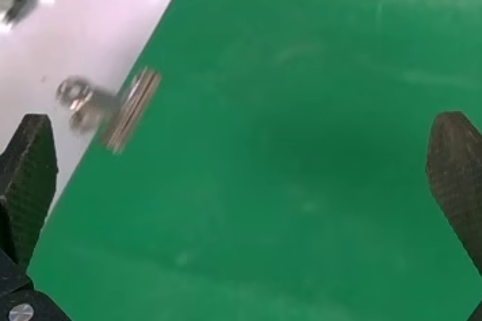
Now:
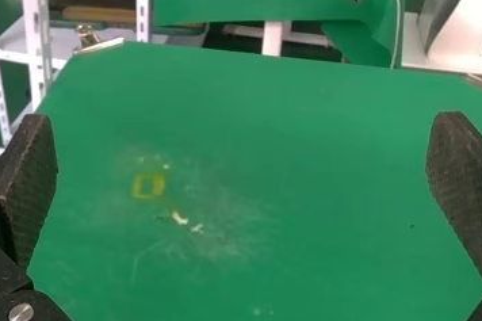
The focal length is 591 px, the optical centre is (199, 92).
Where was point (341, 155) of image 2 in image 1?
out of view
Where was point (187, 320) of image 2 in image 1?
[446, 61]
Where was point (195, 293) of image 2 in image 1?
[450, 38]
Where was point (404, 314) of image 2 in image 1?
out of view
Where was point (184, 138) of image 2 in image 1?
out of view
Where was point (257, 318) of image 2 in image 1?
out of view
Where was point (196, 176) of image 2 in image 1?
out of view
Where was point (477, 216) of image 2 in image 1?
on the gripper
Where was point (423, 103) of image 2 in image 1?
out of view
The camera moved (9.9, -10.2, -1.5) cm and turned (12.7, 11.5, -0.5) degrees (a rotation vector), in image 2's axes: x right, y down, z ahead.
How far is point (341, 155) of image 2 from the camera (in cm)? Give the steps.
Same point in image 1: out of view, so can't triangulate
Depth by eye ≈ 63.3 cm
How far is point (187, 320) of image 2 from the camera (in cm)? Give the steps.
Same point in image 1: (446, 61)
Lens distortion: small
Corrected for the turn = (446, 61) rotated by (-12.7, -11.5, 0.5) degrees = (317, 193)
Parallax in x = 317 - 187 = 130 px
Pixels from centre = 317 - 199 = 118 px
Depth = (focal length * move right - pixels from centre * move ahead) / parallax = (591 * 9.9 - 118 * (-1.5)) / 130 = (5850.9 - (-177)) / 130 = 6027.9 / 130 = 46.4 cm
